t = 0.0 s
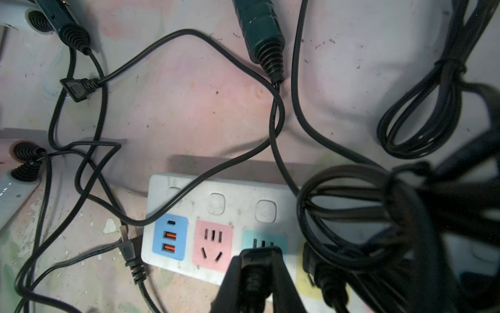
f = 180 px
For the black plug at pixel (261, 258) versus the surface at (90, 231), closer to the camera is the black plug at pixel (261, 258).
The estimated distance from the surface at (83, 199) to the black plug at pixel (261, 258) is 7.9 inches.
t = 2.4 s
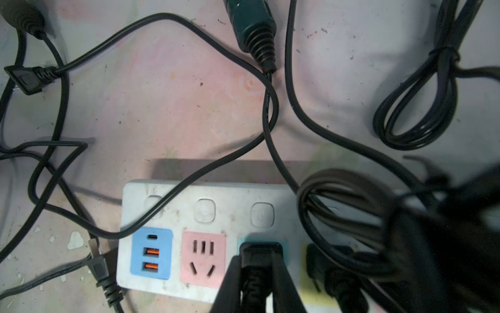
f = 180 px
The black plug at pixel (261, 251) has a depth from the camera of 3.9 inches.
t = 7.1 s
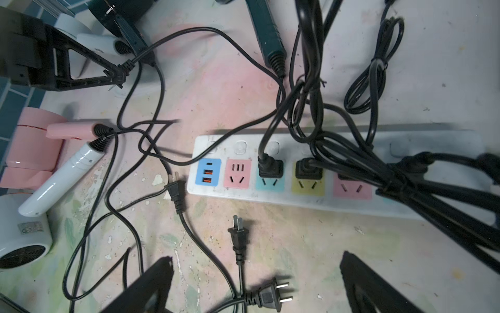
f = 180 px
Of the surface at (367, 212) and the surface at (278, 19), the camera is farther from the surface at (278, 19).
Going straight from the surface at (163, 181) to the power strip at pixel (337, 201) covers 10.1 inches.
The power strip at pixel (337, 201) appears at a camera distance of 7.0 inches.
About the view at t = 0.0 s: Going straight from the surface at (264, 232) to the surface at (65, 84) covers 11.8 inches.
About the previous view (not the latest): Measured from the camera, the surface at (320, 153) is 5.5 inches away.
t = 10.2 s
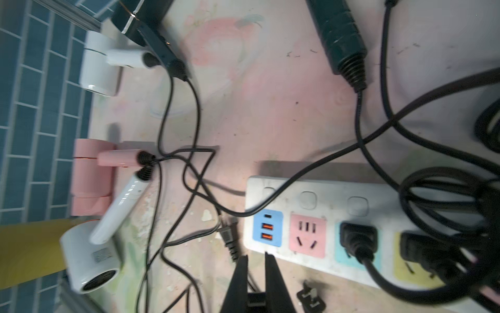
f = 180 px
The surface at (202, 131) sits 11.5 inches from the camera.
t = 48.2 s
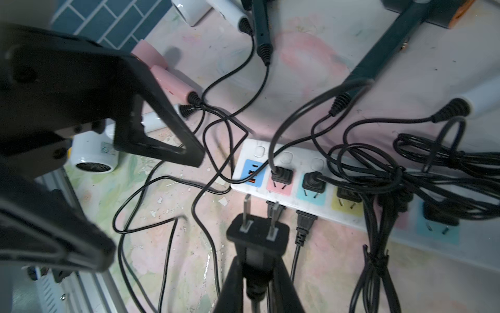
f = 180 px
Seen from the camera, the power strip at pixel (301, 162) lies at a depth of 9.5 inches.
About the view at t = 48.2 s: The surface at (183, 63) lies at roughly 16.9 inches from the camera.
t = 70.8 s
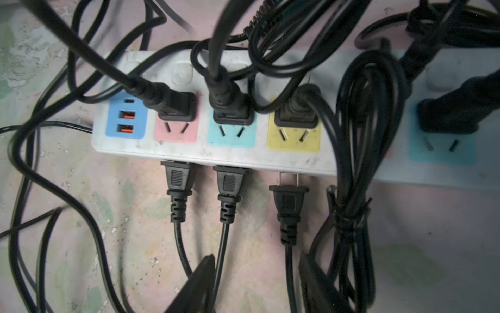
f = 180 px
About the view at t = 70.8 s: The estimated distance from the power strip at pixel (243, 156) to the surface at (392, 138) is 3.2 inches.
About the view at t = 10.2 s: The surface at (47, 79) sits 18.8 inches from the camera.
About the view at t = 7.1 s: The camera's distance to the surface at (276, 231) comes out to 8.5 inches.
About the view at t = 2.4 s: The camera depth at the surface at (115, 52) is 7.4 inches.
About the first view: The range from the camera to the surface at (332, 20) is 6.2 inches.
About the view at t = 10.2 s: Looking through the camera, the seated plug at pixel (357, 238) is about 5.2 inches away.
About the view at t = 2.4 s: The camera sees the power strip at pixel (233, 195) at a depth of 4.8 inches.
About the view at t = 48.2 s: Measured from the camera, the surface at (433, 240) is 7.0 inches away.
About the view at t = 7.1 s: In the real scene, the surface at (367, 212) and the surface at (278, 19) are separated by 11.6 inches, point to point.
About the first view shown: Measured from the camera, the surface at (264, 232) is 5.1 inches away.
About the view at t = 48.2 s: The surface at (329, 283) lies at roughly 8.5 inches from the camera.
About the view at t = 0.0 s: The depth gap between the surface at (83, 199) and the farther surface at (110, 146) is 1.8 inches.
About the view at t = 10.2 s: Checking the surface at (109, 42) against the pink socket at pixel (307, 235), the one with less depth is the pink socket at pixel (307, 235).
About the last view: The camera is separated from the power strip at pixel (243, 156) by 4.9 inches.
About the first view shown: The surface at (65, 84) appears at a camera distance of 8.8 inches.
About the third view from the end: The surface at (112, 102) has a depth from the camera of 18.1 inches.
